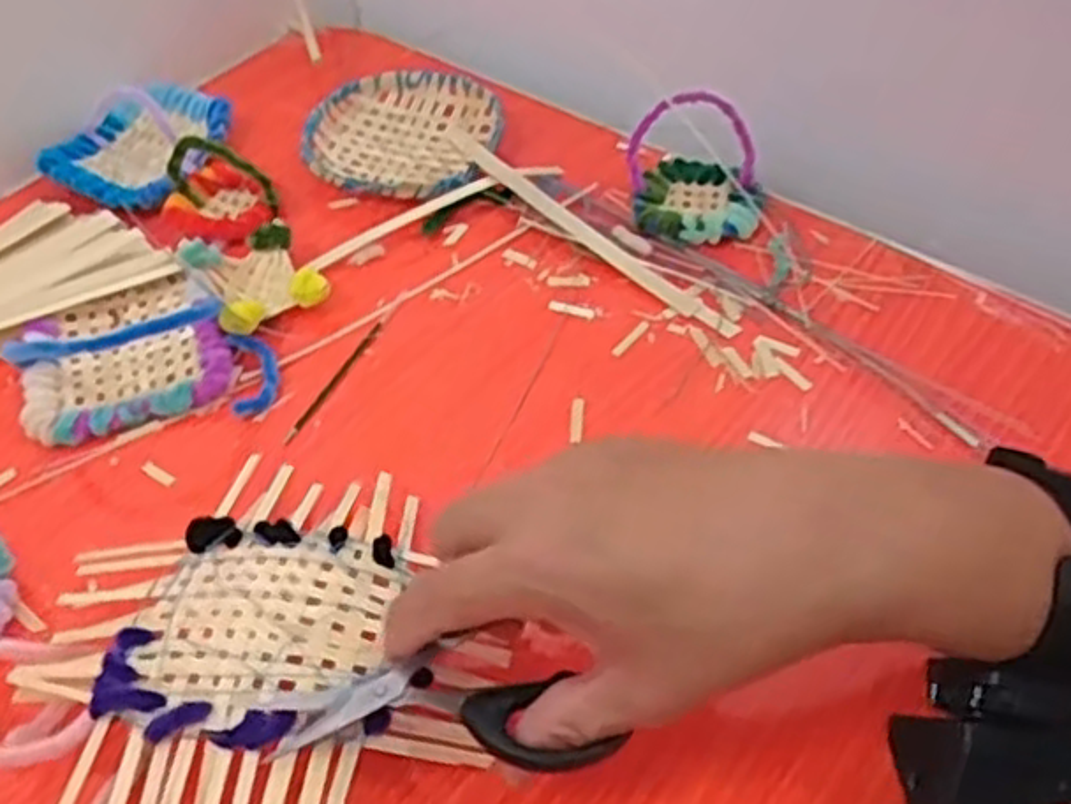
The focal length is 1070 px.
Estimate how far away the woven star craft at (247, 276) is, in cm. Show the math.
Edges: (219, 320), (325, 276)
Real span: about 5.6 cm
Span in pixels = sqrt((325 - 219)^2 + (320 - 276)^2) = 115 px
Depth = focal length * real span / span in pixels = 1070 * 5.6 / 115 = 52.1 cm
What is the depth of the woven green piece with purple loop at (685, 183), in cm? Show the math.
Edges: (695, 90), (695, 246)
Real span: about 7.9 cm
Span in pixels = 246 - 90 = 156 px
Depth = focal length * real span / span in pixels = 1070 * 7.9 / 156 = 54.2 cm
